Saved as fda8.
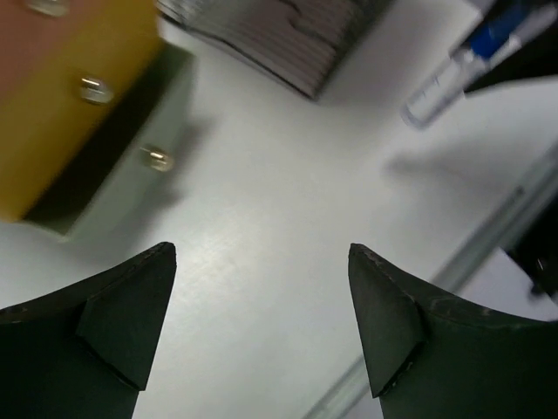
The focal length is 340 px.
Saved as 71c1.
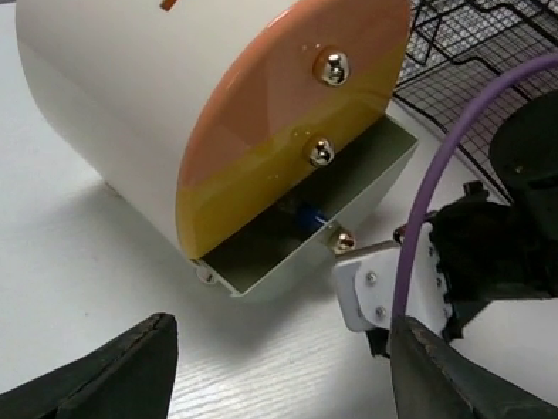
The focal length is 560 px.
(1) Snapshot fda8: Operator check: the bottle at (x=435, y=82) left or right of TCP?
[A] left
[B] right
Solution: B
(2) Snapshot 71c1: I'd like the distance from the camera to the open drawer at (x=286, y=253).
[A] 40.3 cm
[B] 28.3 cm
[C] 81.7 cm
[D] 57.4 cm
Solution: A
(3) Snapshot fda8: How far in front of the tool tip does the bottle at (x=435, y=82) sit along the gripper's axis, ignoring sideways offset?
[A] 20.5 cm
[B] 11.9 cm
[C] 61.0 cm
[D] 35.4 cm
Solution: A
